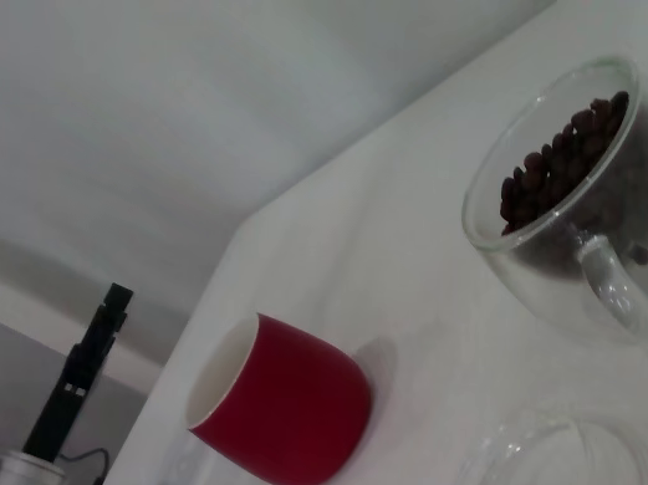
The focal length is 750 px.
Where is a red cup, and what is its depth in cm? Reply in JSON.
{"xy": [280, 401], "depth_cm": 42.1}
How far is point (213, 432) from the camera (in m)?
0.421
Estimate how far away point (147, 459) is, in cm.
80.4
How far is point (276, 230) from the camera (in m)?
0.864
